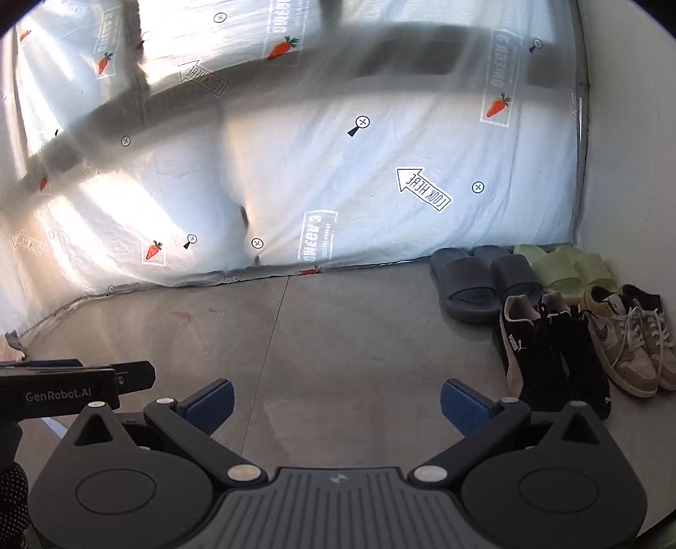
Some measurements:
What depth would a depth sensor at the camera report for the spot at pixel <400, 236>?
0.72 metres

What's the distance from my viewpoint to the spot at pixel <294, 405>?
0.44 metres

Estimate the distance that separates the spot at pixel <155, 95> and the spot at pixel <361, 229>.
0.62 metres

Check whether the distance from the camera to the spot at pixel <431, 285> exceeds 0.3 metres. Write 1 for yes and 0 for no.
1

How long would a straight line from the spot at pixel <377, 138> to the spot at pixel <400, 236> be?
0.24 metres

